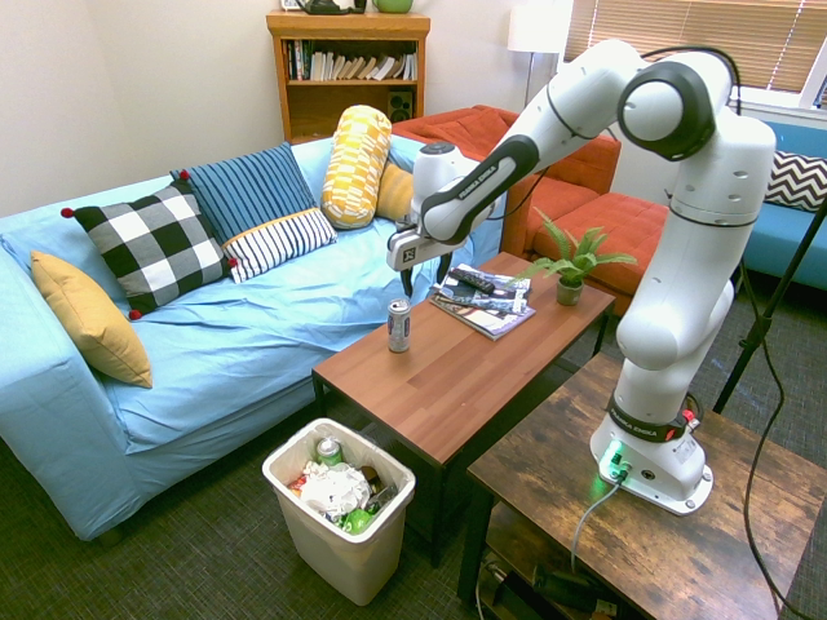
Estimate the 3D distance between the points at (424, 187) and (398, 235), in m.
0.117
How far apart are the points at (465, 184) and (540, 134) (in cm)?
14.1
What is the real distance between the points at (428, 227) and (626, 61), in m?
0.394
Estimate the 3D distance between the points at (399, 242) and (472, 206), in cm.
22.8
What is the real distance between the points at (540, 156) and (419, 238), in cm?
34.5
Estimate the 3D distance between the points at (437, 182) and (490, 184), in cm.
17.1
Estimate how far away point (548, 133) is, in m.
0.776
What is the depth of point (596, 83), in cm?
70.2
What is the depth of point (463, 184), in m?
0.856
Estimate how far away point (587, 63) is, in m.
0.704
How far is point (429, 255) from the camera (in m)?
1.123
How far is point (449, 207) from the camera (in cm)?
88.6
